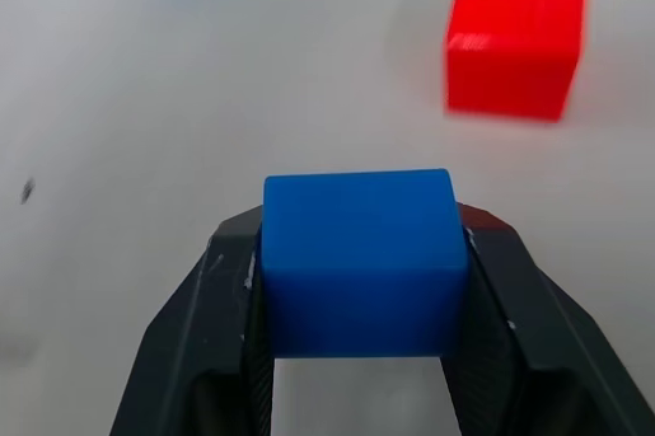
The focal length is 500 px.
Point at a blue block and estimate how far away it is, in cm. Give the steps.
Pixel: (360, 262)
Endpoints: (262, 269), (466, 261)
Apparent span = sqrt((466 - 262)**2 + (269 - 261)**2) = 204 px
True span ~ 2.9 cm
Distance = focal length * true span / apparent span = 500 * 2.9 / 204 = 7.1 cm
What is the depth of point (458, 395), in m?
0.075
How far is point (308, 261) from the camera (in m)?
0.071
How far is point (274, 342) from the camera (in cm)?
7.8
